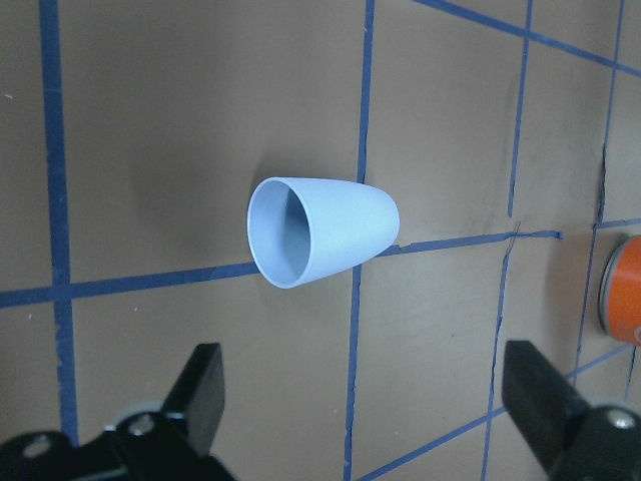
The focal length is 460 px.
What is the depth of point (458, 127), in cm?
42.9
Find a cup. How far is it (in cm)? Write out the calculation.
Position in the image: (312, 227)
Edge pixels: (323, 178), (323, 277)
Size in the image = 277 − 178 = 99 px
Physical size ≈ 6.3 cm
Depth = focal length × physical size ÷ size in the image = 460 × 6.3 ÷ 99 = 29.3 cm
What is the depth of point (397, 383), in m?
0.417
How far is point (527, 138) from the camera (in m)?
0.510
